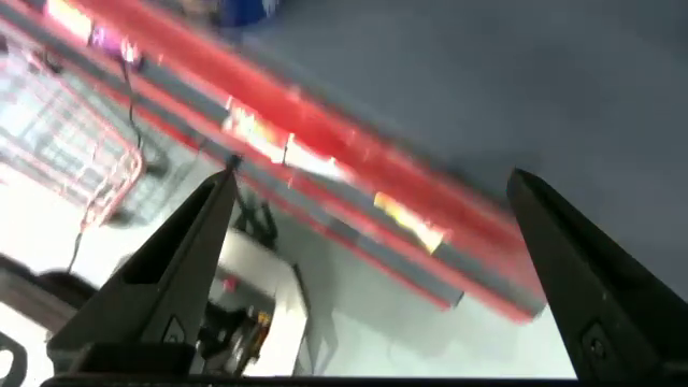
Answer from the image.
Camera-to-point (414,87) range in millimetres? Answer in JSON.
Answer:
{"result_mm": 215}
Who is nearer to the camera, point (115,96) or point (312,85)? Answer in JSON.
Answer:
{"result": "point (312,85)"}
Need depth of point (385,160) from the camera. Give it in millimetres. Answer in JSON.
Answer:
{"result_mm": 212}
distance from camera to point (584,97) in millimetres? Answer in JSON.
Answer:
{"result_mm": 216}
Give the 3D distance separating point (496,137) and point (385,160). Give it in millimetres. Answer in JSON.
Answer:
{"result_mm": 67}
